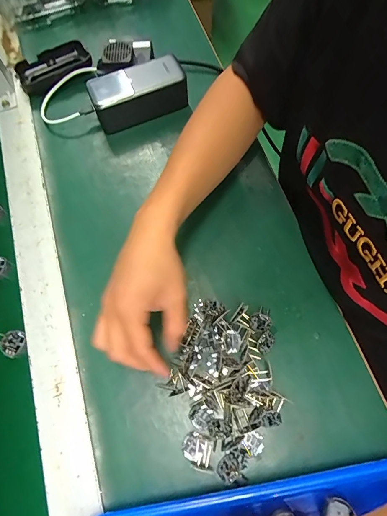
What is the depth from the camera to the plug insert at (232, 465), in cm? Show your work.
Edge pixels: (236, 446), (236, 483)
True size across the line of sight ≈ 3.6 cm
Size in pixels = 483 - 446 = 37 px
Focal length ≈ 330 px
Distance = focal length × true size / size in pixels = 330 × 3.6 / 37 = 32.1 cm
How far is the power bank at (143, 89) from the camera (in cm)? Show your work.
Edge pixels: (93, 107), (186, 76)
True size across the line of sight ≈ 13.9 cm
Size in pixels = √((186 - 93)² + (107 - 76)²) = 98 px
Distance = focal length × true size / size in pixels = 330 × 13.9 / 98 = 46.8 cm
